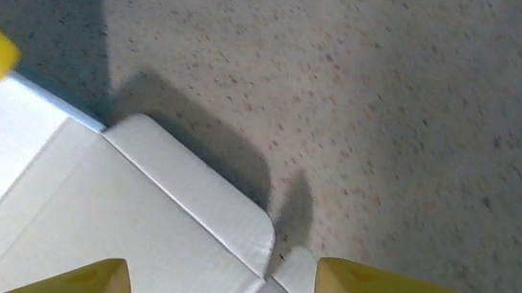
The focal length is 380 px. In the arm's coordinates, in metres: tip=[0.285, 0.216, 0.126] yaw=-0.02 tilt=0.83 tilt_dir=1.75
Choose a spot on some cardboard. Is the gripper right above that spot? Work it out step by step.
Cardboard: at (85, 194)
Spot straight below the gripper: (269, 276)
Offset right in the picture ≈ -0.112 m
Offset up in the picture ≈ 0.050 m
Picture right, in the arm's axes = (cos(yaw), sin(yaw)) = (cos(-0.02), sin(-0.02)) = (1.000, -0.020)
Picture up, in the arm's axes = (-sin(yaw), cos(yaw)) = (0.020, 1.000)
Move = offset right × picture right + offset up × picture up = -0.112 × (1.000, -0.020) + 0.050 × (0.020, 1.000) = (-0.111, 0.052) m
Target = tip + move = (0.285, 0.216) + (-0.111, 0.052) = (0.174, 0.268) m
Distance to move = √((-0.111)² + 0.052²) = 0.123 m
Lined up (within 0.02 m)? 0.123 ≥ 0.02, so no
